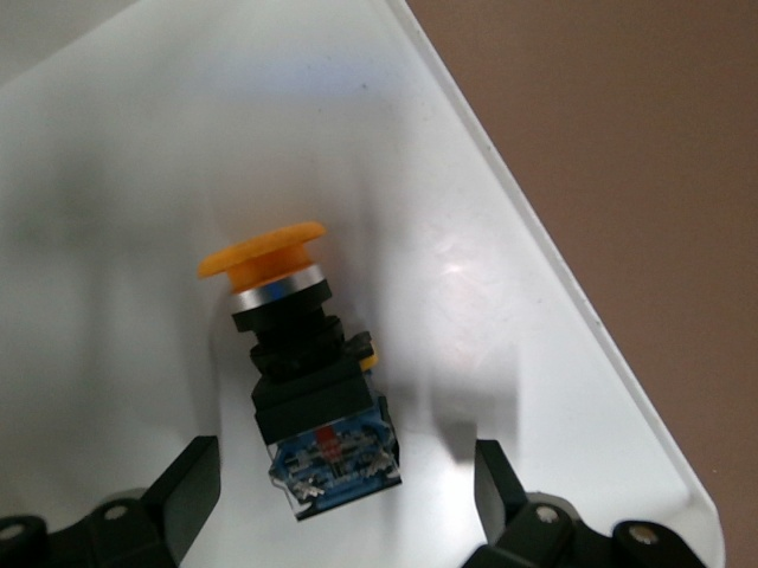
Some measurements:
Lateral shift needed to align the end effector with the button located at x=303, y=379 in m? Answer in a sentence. My estimate is 0.011 m to the left.
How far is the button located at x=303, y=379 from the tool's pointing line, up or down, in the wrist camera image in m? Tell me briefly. Just 0.037 m up.
